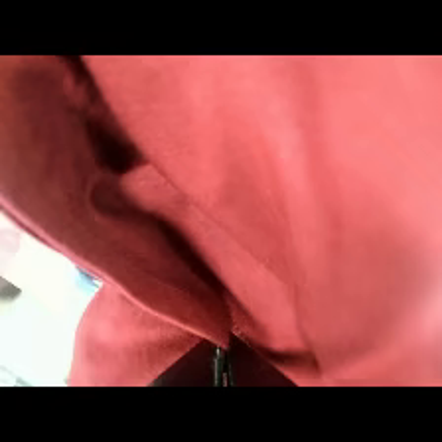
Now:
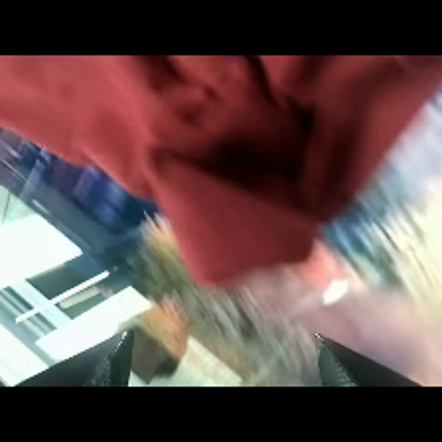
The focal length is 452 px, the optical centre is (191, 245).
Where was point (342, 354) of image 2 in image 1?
on the gripper
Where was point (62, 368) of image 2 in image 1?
on the gripper
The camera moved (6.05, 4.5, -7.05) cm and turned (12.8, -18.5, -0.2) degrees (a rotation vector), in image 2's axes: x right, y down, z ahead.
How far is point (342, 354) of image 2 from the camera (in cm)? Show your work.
Match in image 1: it moves with the camera, so can't triangulate
Depth by eye ≈ 16.5 cm
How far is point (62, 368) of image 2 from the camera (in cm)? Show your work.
Match in image 1: it moves with the camera, so can't triangulate
Depth by eye ≈ 14.7 cm
